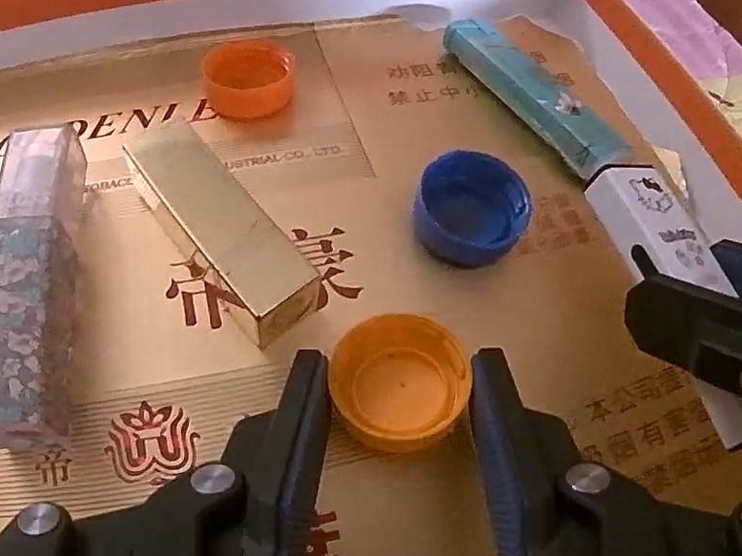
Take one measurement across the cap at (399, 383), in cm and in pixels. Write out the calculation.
Physical size ≈ 3.0 cm
Opposite edges: (397, 453), (402, 314)
Size in pixels = √((402 - 397)² + (453 - 314)²) = 139 px
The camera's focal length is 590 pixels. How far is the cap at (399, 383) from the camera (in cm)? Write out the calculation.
Distance = focal length · physical size / size in pixels = 590 · 3.0 / 139 = 12.7 cm
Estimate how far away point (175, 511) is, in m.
0.069
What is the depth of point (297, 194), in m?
0.160
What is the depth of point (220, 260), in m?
0.123
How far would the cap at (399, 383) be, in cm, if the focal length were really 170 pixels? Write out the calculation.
Distance = focal length · physical size / size in pixels = 170 · 3.0 / 139 = 3.7 cm
